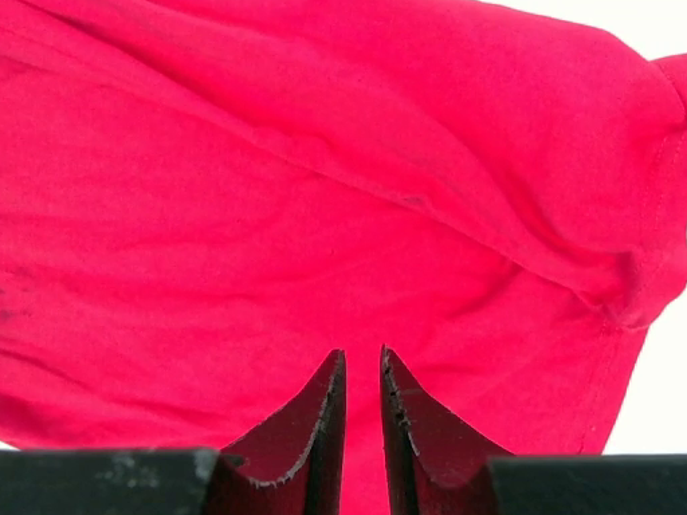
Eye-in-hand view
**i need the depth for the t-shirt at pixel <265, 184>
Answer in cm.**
27.8 cm.

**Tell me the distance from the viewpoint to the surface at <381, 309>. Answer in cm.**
27.5 cm.

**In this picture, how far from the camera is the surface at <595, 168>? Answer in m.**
0.215 m.

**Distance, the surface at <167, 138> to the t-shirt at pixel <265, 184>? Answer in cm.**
5.8 cm.

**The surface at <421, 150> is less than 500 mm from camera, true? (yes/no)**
Yes.

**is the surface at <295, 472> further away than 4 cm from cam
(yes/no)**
Yes.

